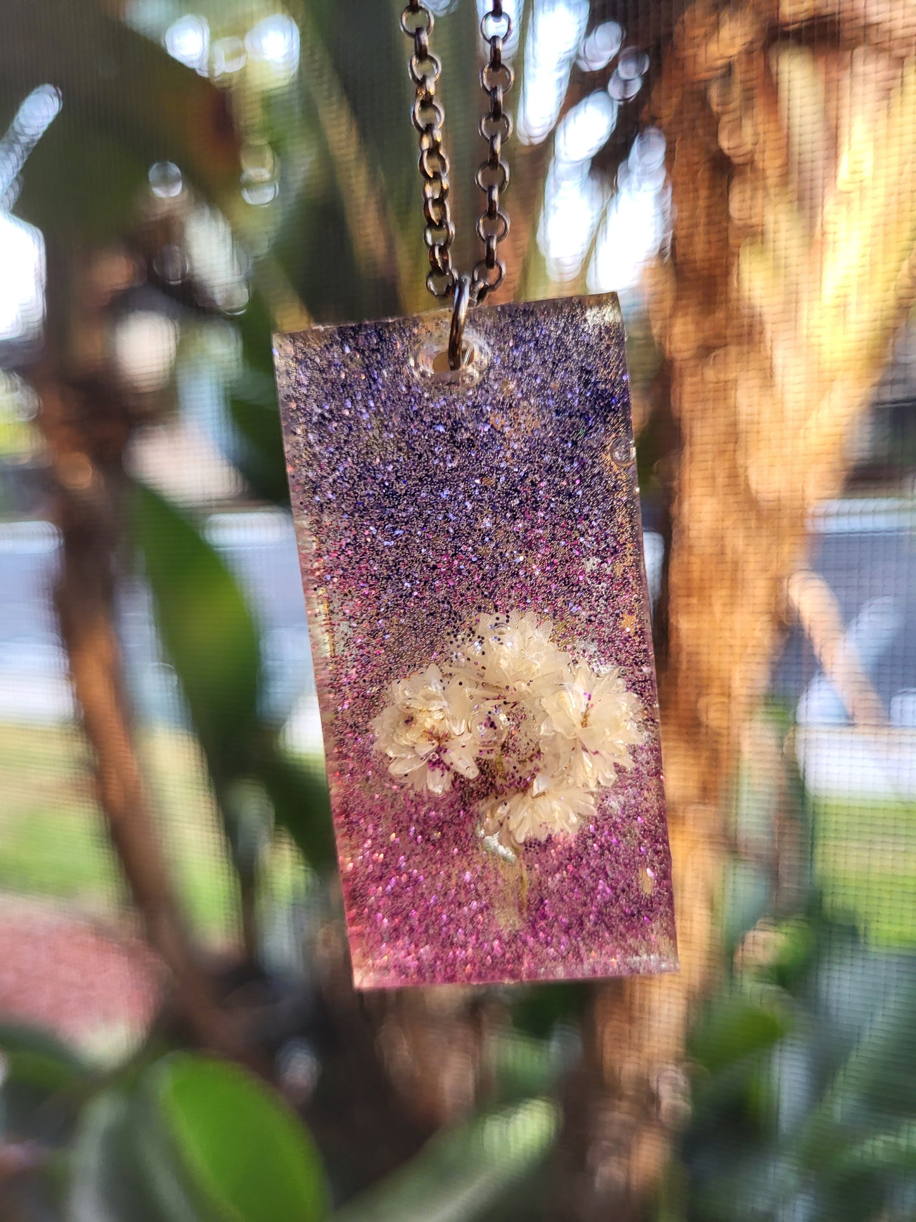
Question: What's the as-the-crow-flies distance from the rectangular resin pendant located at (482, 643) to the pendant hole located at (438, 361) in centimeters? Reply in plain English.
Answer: My estimate is 1.8 centimetres.

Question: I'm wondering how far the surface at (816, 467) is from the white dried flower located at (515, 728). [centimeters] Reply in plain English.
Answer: Looks like 3.2 centimetres.

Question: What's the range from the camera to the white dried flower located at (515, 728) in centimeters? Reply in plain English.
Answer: Somewhere near 5.3 centimetres.

